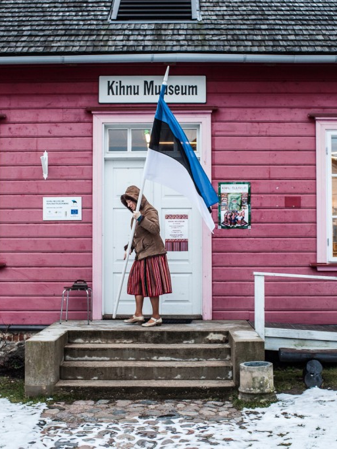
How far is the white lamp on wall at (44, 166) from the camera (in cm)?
787.3
